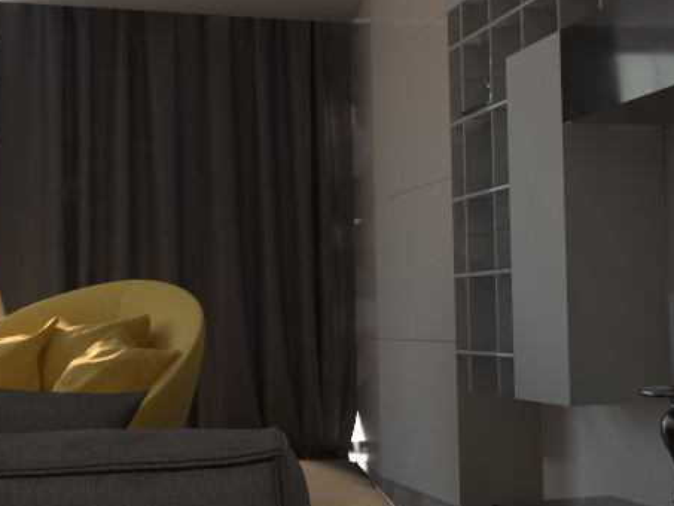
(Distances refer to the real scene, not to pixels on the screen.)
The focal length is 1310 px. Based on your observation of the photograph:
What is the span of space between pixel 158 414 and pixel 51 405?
10.3 feet

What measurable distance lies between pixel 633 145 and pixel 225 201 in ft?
10.9

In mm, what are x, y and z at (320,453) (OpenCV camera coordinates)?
(-97, 1197, 7803)

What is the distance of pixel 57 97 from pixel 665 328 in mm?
3856

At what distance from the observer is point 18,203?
7083mm

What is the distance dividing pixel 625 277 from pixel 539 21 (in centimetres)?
101

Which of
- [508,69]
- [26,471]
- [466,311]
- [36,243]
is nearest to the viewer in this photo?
[26,471]

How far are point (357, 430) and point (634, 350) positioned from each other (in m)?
3.47

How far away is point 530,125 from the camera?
15.4 feet

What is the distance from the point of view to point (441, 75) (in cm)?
565

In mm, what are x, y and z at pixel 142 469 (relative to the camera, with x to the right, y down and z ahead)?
(-219, 244, 1476)

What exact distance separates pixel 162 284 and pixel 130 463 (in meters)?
4.30

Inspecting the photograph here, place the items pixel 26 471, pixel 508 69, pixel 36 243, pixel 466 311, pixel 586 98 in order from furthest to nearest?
pixel 36 243 > pixel 466 311 > pixel 508 69 > pixel 586 98 > pixel 26 471

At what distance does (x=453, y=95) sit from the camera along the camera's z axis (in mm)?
5556

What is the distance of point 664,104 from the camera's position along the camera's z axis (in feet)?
13.3

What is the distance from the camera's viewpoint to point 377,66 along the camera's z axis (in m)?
6.59

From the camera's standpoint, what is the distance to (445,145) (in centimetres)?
560

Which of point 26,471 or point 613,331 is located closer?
point 26,471

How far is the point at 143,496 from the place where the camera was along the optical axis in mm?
1465

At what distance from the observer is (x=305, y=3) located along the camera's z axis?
709 cm

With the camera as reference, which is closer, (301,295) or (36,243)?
(36,243)

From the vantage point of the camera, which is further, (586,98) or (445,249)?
(445,249)

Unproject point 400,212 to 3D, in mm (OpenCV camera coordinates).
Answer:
(307, -194, 6231)
